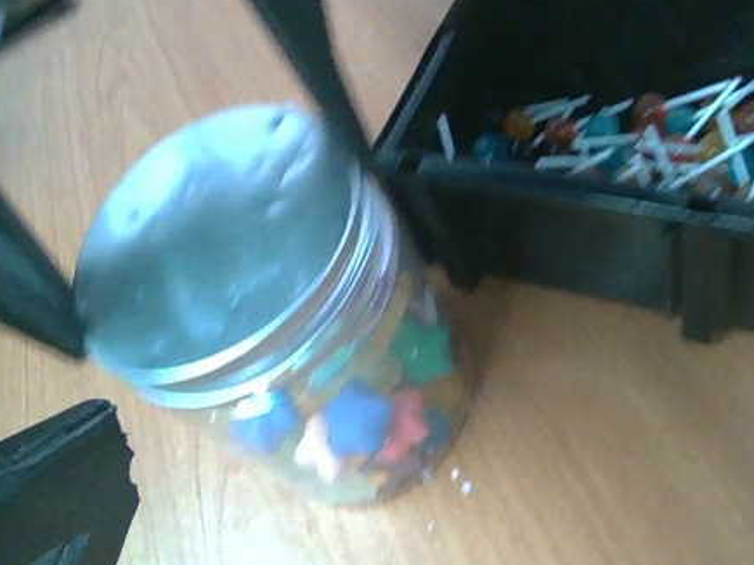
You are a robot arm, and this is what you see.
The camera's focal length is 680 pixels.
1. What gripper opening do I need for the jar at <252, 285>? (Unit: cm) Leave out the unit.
7.6
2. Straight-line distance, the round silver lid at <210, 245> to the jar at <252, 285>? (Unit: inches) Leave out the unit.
0.7
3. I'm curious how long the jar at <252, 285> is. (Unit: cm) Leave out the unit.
13.4
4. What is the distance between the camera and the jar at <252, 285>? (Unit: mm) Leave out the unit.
160
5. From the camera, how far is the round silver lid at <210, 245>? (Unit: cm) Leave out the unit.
16.9
